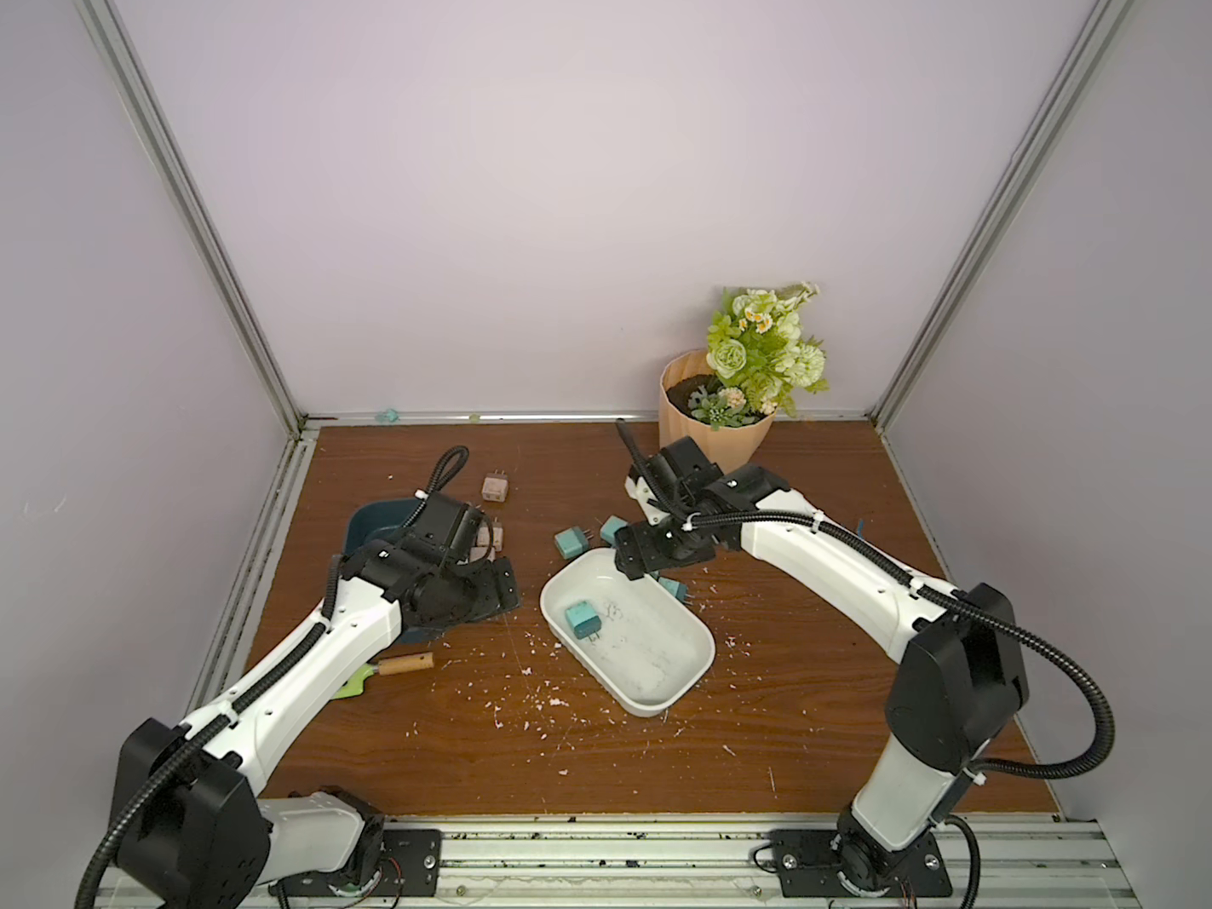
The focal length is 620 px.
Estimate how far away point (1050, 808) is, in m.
0.80
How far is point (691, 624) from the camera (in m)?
0.89
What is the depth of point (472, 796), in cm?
80.0
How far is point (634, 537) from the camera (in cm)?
77.5
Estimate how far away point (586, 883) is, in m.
0.74
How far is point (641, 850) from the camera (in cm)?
76.7
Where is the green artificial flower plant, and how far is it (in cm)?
(760, 359), 93.4 cm
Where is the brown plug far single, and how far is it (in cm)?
(494, 486), 110.0 cm
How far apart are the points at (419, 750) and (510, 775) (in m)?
0.13
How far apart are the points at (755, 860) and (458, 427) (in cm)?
86.0
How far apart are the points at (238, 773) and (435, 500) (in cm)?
30.9
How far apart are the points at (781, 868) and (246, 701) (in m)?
0.65
